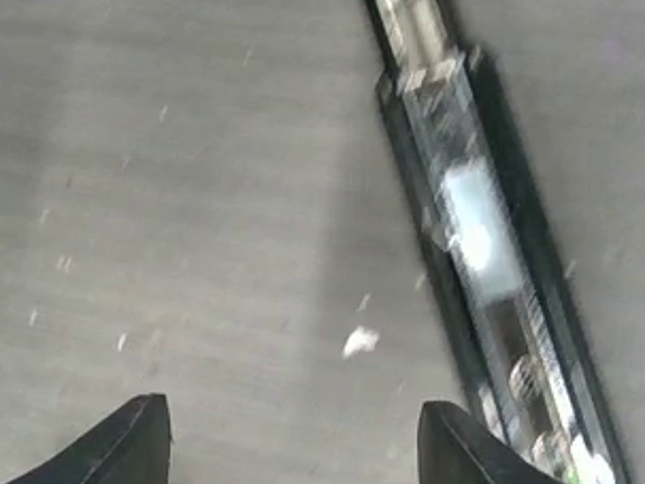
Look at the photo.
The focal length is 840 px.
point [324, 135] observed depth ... 26.5 cm
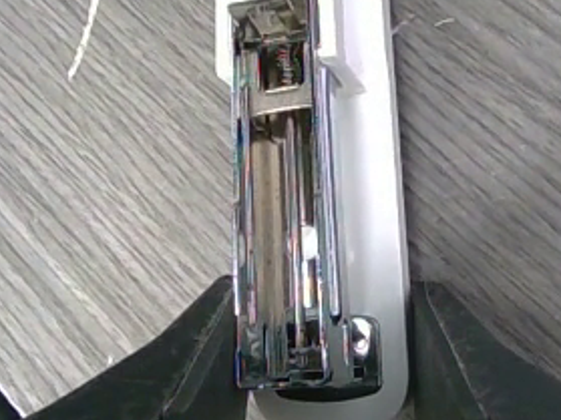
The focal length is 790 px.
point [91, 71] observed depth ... 18.2 cm
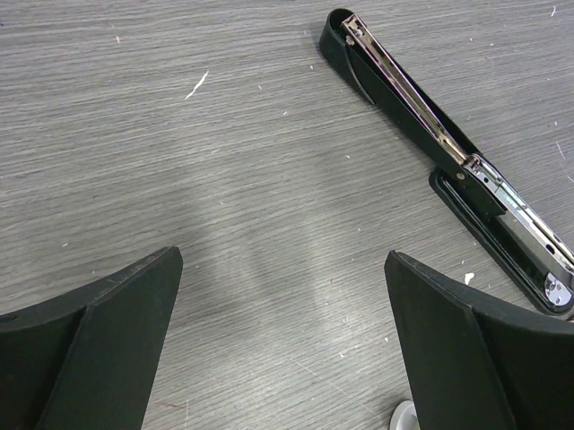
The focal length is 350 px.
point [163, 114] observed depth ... 22.3 cm
